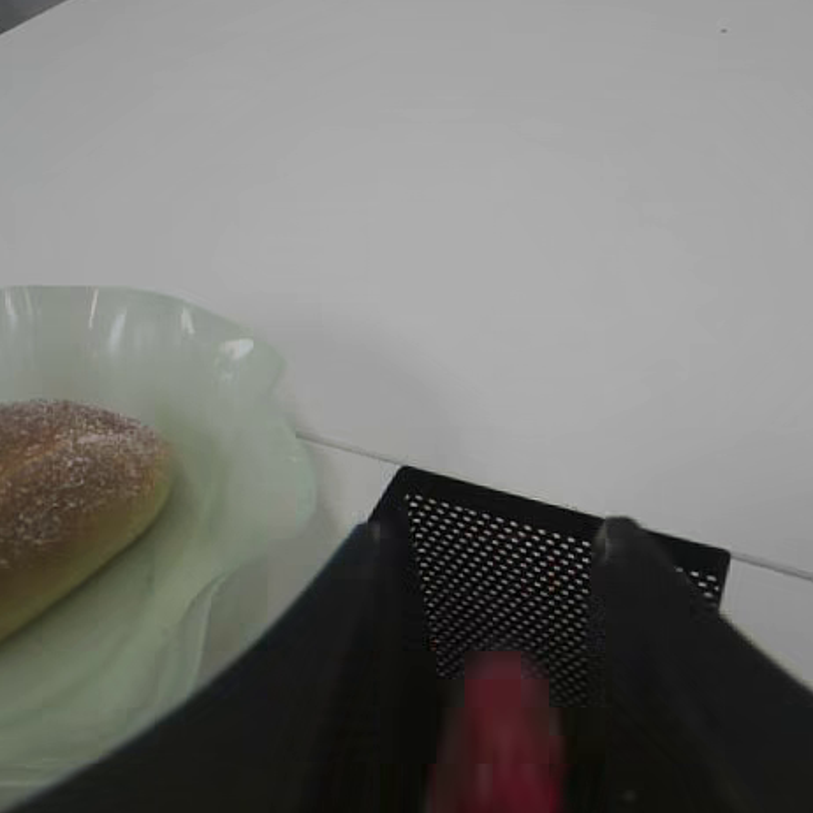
The gripper backs away from the pale green plate seen at <229, 486> by moving to the right.
To align with the gripper, the bread seen at <29, 502> must be shifted in the image frame to the right.
